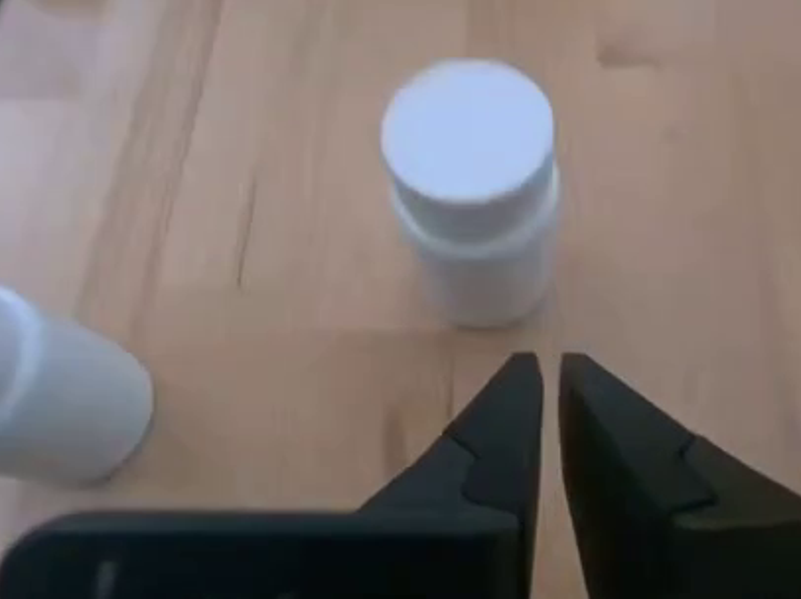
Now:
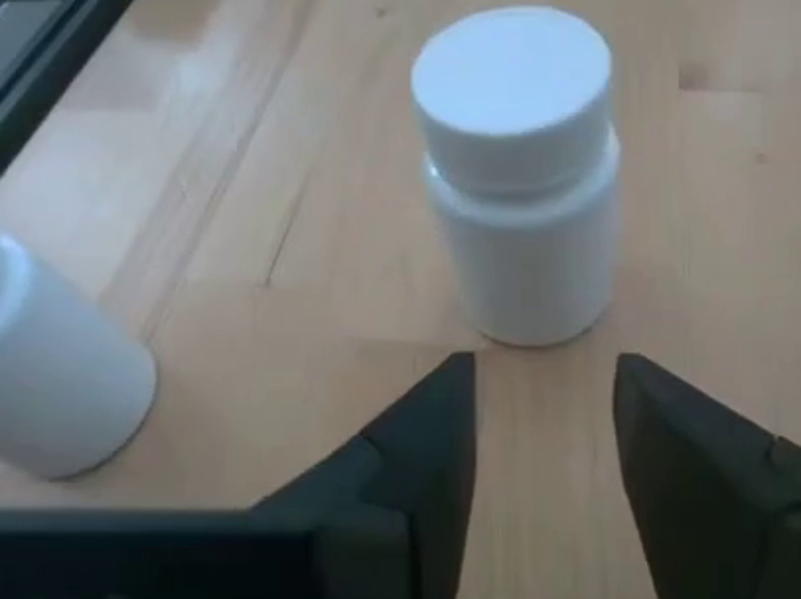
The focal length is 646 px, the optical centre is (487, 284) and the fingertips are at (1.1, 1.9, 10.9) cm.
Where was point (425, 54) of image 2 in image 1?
[391, 116]
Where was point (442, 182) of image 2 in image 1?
[414, 225]
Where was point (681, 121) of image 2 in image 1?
[600, 96]
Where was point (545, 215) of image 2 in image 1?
[502, 249]
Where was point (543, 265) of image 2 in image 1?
[500, 279]
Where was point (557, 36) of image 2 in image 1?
[505, 96]
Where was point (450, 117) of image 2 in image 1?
[422, 184]
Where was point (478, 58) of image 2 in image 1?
[439, 120]
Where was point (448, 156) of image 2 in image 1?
[420, 211]
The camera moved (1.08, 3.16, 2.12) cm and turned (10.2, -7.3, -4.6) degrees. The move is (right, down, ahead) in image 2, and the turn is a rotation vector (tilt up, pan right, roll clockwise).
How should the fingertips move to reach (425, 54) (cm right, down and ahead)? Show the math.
Same point in image 1: (391, 116)
Lens distortion: small
Without the rotation = (391, 116) rotated by (-10.2, 7.3, 4.6) degrees = (484, 232)
Shift in y = 232 − 54 = 178 px
Pixels from centre = 232 − 284 = -52 px
Depth = (focal length × move down − pixels from centre × move ahead) / shift = (646 × 3.16 − (-52) × 2.12) / 178 = (2041.36 − (-110.24)) / 178 = 2151.6 / 178 = 12.1 cm
Right of the camera = (x − centre x) × depth / focal length = (425 − 487) × 12.1 / 646 = -1.2 cm
Down from the camera = (y − centre y) × depth / focal length = (54 − 284) × 12.1 / 646 = -4.3 cm
From the fingertips = (right, down, depth) − fingertips = (-1.2, -4.3, 12.1) − (1.1, 1.9, 10.9) = (-2.3, -6.2, 1.2) cm
Between the fingers? no
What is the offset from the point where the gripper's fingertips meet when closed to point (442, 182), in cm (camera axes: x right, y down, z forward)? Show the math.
Same point in image 1: (414, 225)
Lens distortion: small
Without the rotation = (414, 225) rotated by (-10.2, 7.3, 4.6) degrees = (497, 338)
Shift in y = 338 − 182 = 156 px
Pixels from centre = 338 − 284 = 54 px
Depth = (focal length × move down − pixels from centre × move ahead) / shift = (646 × 3.16 − 54 × 2.12) / 156 = (2041.36 − 114.48) / 156 = 1926.88 / 156 = 12.4 cm
Right of the camera = (x − centre x) × depth / focal length = (442 − 487) × 12.4 / 646 = -0.9 cm
Down from the camera = (y − centre y) × depth / focal length = (182 − 284) × 12.4 / 646 = -2.0 cm
From the fingertips = (right, down, depth) − fingertips = (-0.9, -2.0, 12.4) − (1.1, 1.9, 10.9) = (-2.0, -3.9, 1.5) cm
Between the fingers? no
